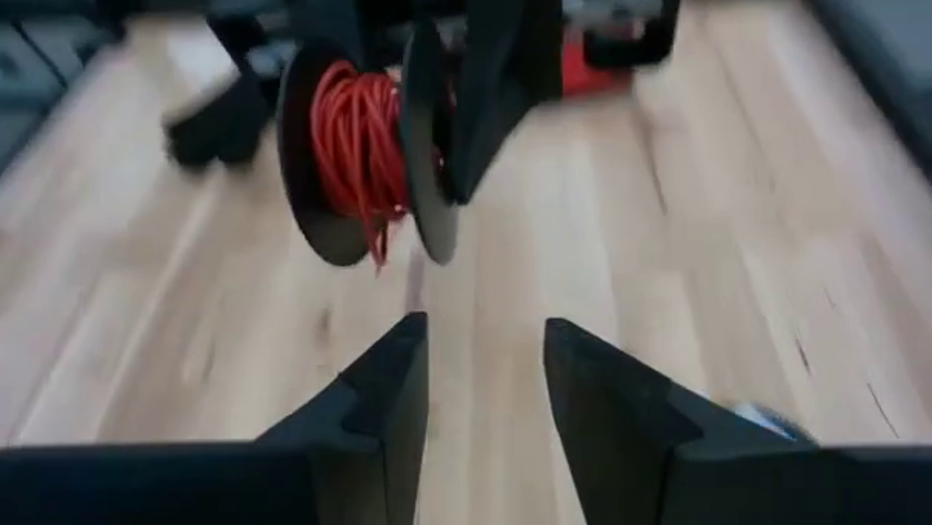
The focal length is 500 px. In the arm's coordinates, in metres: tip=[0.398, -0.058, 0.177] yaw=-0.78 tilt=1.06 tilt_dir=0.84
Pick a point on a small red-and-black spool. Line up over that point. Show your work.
Small red-and-black spool: at (336, 234)
Spot straight below the gripper: (490, 519)
Error right in the picture ≈ -0.042 m
Error up in the picture ≈ 0.039 m
Picture right, in the arm's axes = (cos(yaw), sin(yaw)) = (cos(-0.78), sin(-0.78)) = (0.711, -0.703)
Picture up, in the arm's axes = (-sin(yaw), cos(yaw)) = (0.703, 0.711)
Move = error right * picture right + error up * picture up = -0.042 * (0.711, -0.703) + 0.039 * (0.703, 0.711) = (-0.002, 0.057) m
Goal = tip + move = (0.398, -0.058) + (-0.002, 0.057) = (0.396, -0.001) m
Distance to move = sqrt((-0.002)^2 + 0.057^2) = 0.057 m
Lined up to begin with (within 0.02 m)? 0.057 >= 0.02, so no
